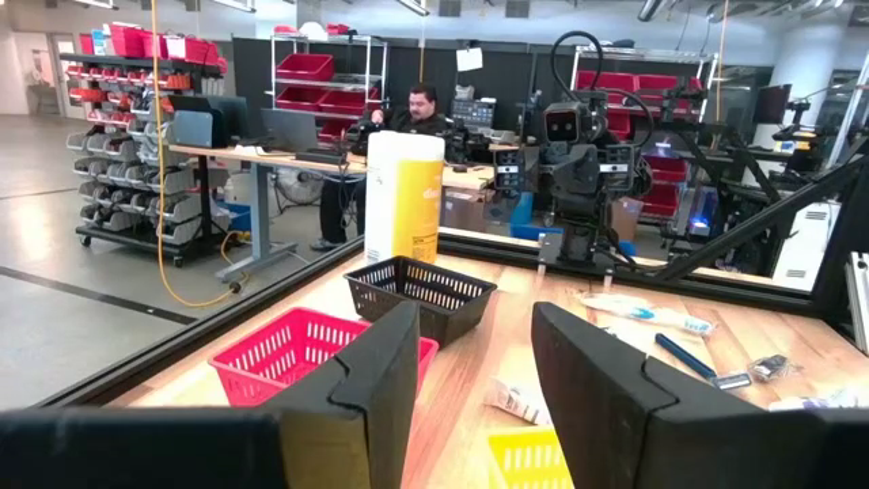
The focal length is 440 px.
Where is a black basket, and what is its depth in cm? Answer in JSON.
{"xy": [399, 279], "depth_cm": 59.7}
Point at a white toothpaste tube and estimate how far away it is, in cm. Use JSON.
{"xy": [508, 398], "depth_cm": 38.2}
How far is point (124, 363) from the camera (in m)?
0.38
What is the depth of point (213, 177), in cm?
295.9
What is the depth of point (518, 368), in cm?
45.3
